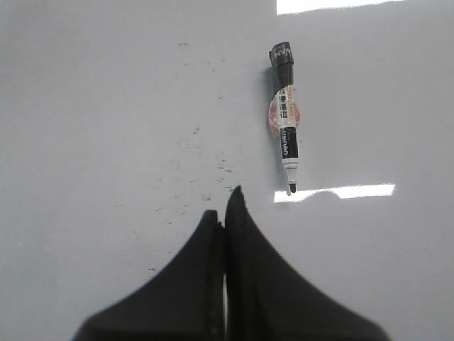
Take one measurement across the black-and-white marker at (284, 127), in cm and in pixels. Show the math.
True span ≈ 12.8 cm
Endpoints: (280, 43), (288, 184)
Span in pixels = √((288 − 280)² + (184 − 43)²) = 141 px
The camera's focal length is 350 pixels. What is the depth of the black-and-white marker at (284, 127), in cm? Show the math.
Depth = focal length × true span ÷ span in pixels = 350 × 12.8 ÷ 141 = 31.8 cm
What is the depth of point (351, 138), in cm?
33.0
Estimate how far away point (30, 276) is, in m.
0.33
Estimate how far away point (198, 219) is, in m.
0.33
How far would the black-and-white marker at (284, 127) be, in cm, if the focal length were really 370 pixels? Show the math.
Depth = focal length × true span ÷ span in pixels = 370 × 12.8 ÷ 141 = 33.6 cm
